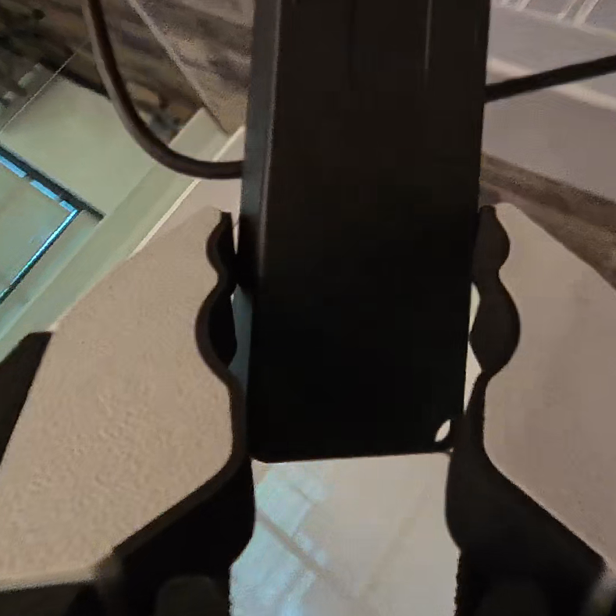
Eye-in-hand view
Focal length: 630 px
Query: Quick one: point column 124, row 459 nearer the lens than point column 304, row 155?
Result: yes
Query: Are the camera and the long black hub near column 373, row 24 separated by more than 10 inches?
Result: no
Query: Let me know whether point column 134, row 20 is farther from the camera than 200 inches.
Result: no
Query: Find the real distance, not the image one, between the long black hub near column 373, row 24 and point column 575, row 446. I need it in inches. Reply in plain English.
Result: Approximately 3.3 inches.
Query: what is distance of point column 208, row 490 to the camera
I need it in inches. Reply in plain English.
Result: Its depth is about 2.9 inches.
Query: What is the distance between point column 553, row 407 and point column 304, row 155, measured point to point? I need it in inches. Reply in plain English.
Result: ~2.5 inches
